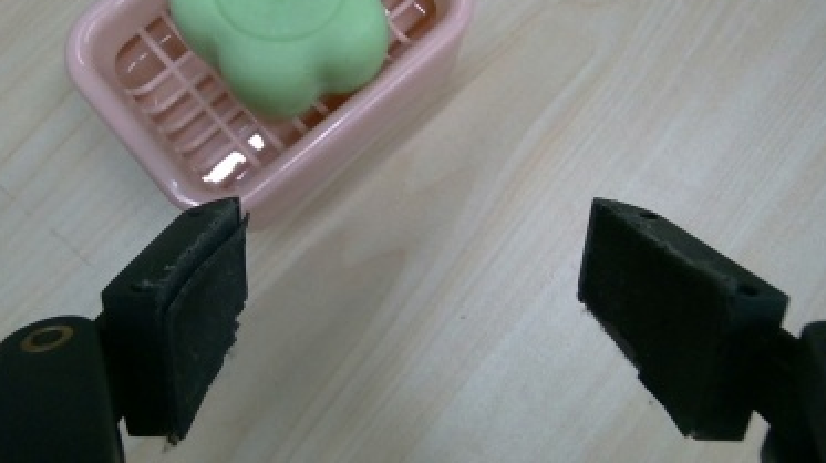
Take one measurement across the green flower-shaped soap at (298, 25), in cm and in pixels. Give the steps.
True size ≈ 6.1 cm
Opposite edges: (176, 25), (388, 25)
Apparent size = 388 − 176 = 212 px
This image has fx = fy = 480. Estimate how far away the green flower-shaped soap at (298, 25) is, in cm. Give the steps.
Distance = focal length × true size ÷ apparent size = 480 × 6.1 ÷ 212 = 13.8 cm
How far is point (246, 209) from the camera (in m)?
0.145
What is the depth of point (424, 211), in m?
0.180
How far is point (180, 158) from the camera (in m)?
0.156
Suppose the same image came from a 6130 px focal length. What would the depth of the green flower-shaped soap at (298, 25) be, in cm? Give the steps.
Distance = focal length × true size ÷ apparent size = 6130 × 6.1 ÷ 212 = 176.4 cm
